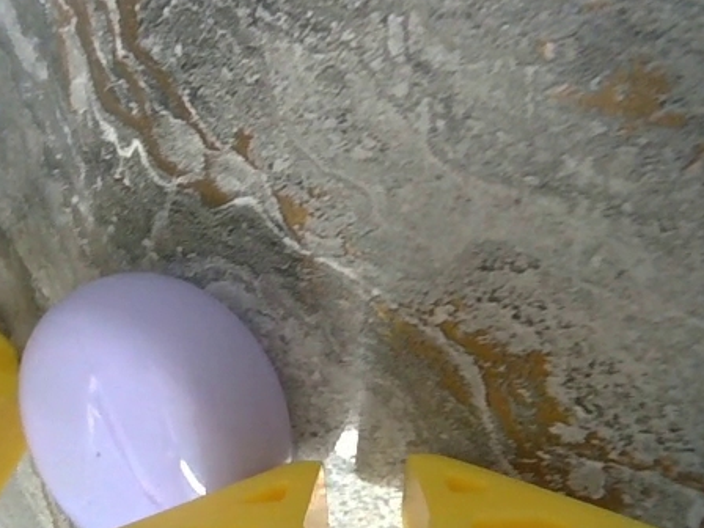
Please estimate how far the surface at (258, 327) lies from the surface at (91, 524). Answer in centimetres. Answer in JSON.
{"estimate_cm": 4.4}

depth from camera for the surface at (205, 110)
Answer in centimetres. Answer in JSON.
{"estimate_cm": 9.4}

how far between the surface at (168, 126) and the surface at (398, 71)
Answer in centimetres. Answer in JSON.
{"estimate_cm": 4.1}

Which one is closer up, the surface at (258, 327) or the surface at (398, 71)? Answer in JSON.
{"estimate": "surface at (398, 71)"}

